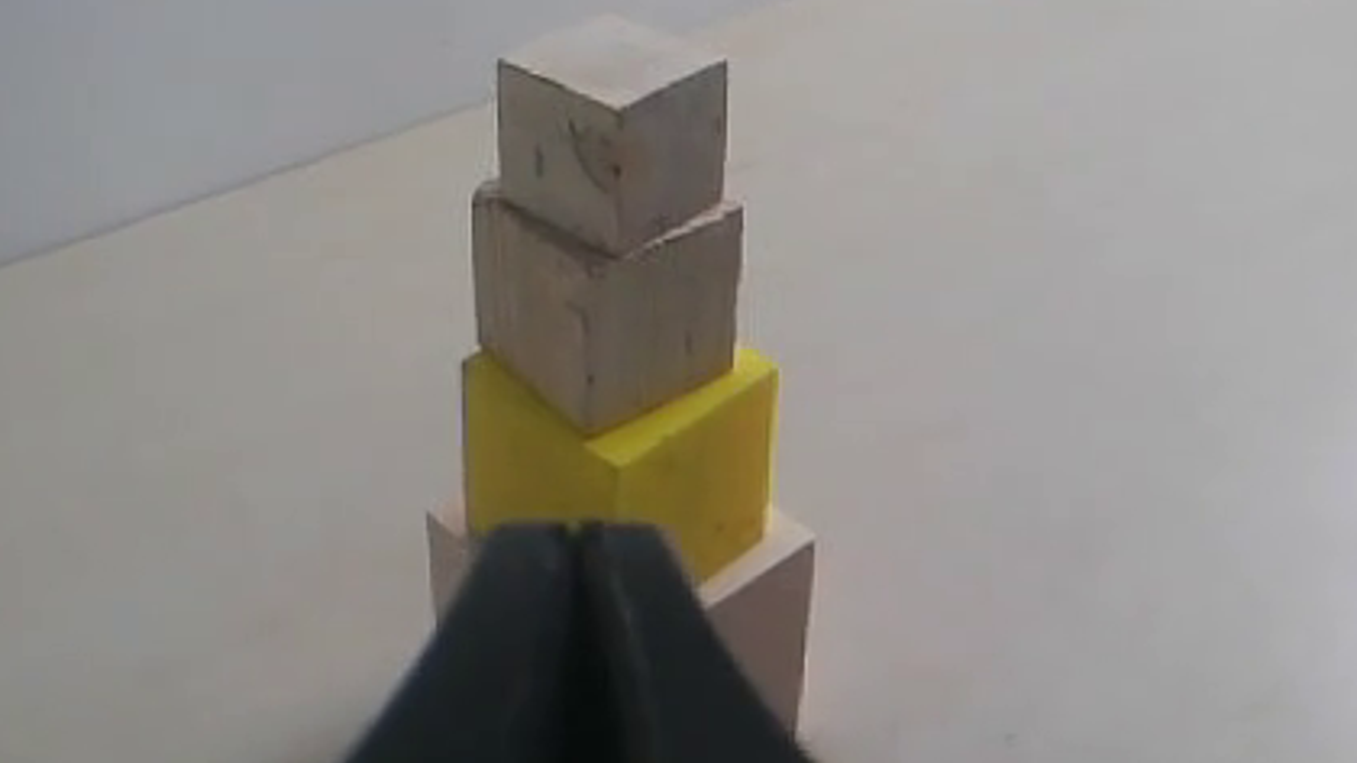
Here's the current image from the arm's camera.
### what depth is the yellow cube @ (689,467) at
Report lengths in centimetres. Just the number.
40.3

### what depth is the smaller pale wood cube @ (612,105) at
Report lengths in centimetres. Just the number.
35.1

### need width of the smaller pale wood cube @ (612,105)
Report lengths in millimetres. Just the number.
54

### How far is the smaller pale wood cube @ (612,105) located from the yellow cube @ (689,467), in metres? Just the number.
0.105

